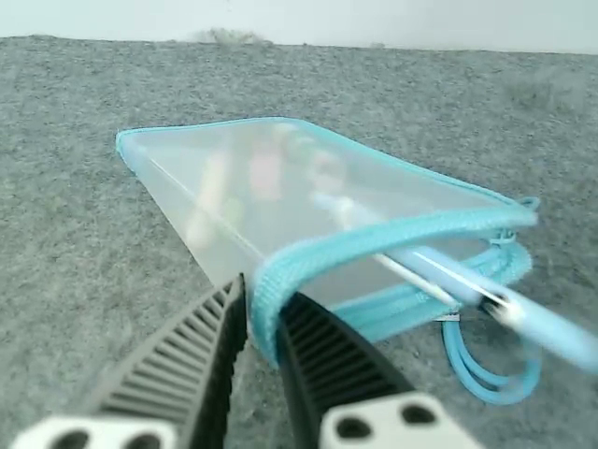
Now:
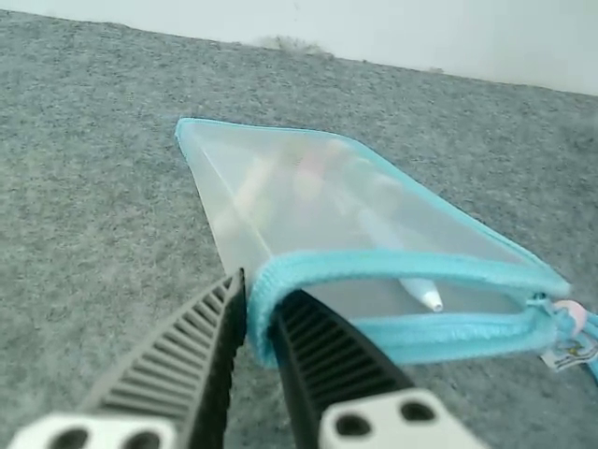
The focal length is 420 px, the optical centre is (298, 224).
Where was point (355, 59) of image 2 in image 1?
[295, 43]
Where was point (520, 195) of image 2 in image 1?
[470, 159]
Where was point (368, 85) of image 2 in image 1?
[310, 68]
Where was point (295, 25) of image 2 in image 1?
[228, 16]
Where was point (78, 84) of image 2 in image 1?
[5, 102]
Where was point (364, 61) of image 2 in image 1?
[305, 44]
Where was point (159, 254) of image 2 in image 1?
[104, 265]
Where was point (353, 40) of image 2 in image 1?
[290, 25]
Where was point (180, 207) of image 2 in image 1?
[123, 213]
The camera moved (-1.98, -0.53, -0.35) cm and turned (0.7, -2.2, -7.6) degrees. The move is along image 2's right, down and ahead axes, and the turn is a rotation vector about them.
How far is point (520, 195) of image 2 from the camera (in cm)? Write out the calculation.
Match in image 1: (470, 159)
Lens distortion: small
Corrected for the turn = (470, 159) rotated by (-0.7, 2.2, 7.6) degrees = (496, 188)
Parallax in x = 496 - 520 = -24 px
Pixels from centre = 496 - 298 = 198 px
Depth = (focal length * move right - pixels from centre * move ahead) / parallax = (420 * (-1.98) - 198 * (-0.35)) / (-24) = (-831.6 - (-69.3)) / (-24) = -762.3 / (-24) = 31.8 cm
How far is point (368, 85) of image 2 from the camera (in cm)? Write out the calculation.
Match in image 1: (310, 68)
Lens distortion: small
Corrected for the turn = (310, 68) rotated by (-0.7, 2.2, 7.6) degrees = (346, 77)
Parallax in x = 346 - 368 = -22 px
Pixels from centre = 346 - 298 = 48 px
Depth = (focal length * move right - pixels from centre * move ahead) / parallax = (420 * (-1.98) - 48 * (-0.35)) / (-22) = (-831.6 - (-16.8)) / (-22) = -814.8 / (-22) = 37.0 cm
